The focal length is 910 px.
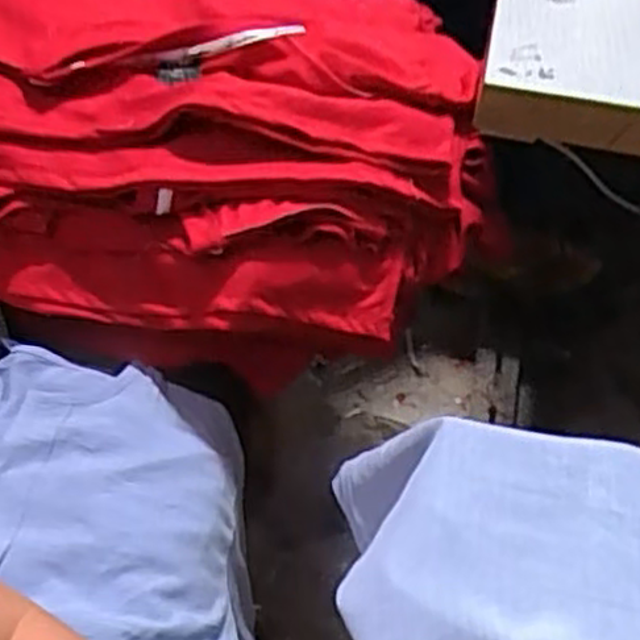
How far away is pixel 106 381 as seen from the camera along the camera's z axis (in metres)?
0.74

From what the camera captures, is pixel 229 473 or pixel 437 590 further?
pixel 229 473

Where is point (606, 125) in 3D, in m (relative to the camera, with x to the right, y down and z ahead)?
(0.196, -0.132, 0.659)

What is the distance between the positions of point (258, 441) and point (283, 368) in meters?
0.25

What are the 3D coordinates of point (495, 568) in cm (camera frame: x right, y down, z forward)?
(7.7, 10.9, 39.4)

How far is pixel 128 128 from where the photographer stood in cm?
71.6

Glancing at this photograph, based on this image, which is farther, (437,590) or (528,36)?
(528,36)

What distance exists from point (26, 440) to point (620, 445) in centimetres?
45.0

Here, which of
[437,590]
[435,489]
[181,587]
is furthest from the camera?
[181,587]

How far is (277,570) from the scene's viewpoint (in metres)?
1.05

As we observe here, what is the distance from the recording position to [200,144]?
2.294 ft

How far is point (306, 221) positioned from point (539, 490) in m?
0.34

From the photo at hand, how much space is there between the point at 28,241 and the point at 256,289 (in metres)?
0.20

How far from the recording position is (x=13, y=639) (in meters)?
0.33

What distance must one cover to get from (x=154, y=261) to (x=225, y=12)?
237mm

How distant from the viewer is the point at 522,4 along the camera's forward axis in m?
0.74

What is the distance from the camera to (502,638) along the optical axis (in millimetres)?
358

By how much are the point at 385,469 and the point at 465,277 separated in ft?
3.16

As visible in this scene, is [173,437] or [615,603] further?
[173,437]

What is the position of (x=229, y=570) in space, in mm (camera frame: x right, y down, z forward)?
(-73, 203, 717)

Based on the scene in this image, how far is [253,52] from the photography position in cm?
76.8

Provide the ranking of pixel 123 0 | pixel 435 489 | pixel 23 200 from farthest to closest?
pixel 123 0 → pixel 23 200 → pixel 435 489

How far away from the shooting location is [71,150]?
0.72m
